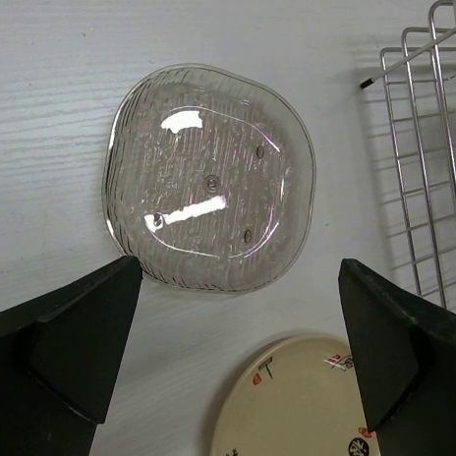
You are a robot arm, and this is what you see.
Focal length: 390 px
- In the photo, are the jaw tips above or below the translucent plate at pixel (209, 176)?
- Below.
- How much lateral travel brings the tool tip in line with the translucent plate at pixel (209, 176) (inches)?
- 0.9in to the left.
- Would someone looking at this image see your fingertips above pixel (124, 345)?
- Yes.
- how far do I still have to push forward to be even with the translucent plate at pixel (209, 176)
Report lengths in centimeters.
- 11.2cm.
